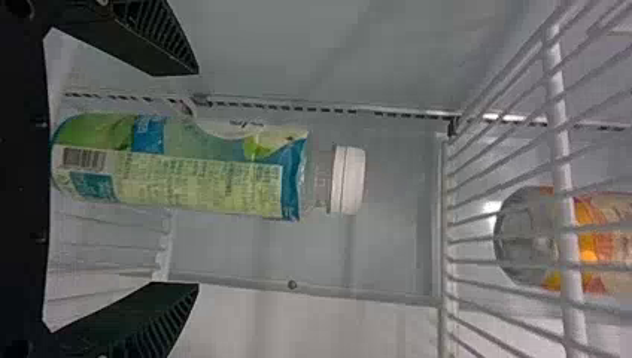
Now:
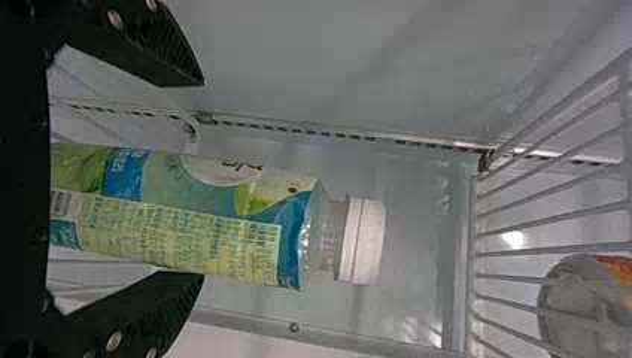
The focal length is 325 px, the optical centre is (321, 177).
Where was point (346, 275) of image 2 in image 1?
[336, 207]
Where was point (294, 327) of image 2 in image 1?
[292, 284]
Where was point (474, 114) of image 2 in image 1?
[440, 82]
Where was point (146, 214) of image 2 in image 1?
[170, 164]
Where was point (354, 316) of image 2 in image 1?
[345, 271]
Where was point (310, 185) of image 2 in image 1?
[304, 134]
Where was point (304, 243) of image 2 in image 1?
[301, 180]
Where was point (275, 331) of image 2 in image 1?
[276, 288]
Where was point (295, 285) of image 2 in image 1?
[296, 216]
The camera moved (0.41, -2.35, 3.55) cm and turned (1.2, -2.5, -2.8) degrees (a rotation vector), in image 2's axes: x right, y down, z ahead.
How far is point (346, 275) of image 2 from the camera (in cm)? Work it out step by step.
Same point in image 1: (336, 207)
Lens distortion: small
Corrected for the turn = (336, 207) rotated by (-1.2, 2.5, 2.8) degrees = (349, 215)
Shift in y = 215 - 275 = -60 px
Pixels from centre = 215 - 177 = 38 px
Depth = (focal length × move down - pixels from centre × move ahead) / shift = (325 × (-2.35) - 38 × 3.55) / (-60) = (-763.75 - 134.9) / (-60) = -898.65 / (-60) = 15.0 cm
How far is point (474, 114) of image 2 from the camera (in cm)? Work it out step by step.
Same point in image 1: (440, 82)
Lens distortion: small
Corrected for the turn = (440, 82) rotated by (-1.2, 2.5, 2.8) degrees = (460, 94)
Shift in y = 94 - 114 = -20 px
Pixels from centre = 94 - 177 = -83 px
Depth = (focal length × move down - pixels from centre × move ahead) / shift = (325 × (-2.35) - (-83) × 3.55) / (-20) = (-763.75 - (-294.65)) / (-20) = -469.1 / (-20) = 23.5 cm
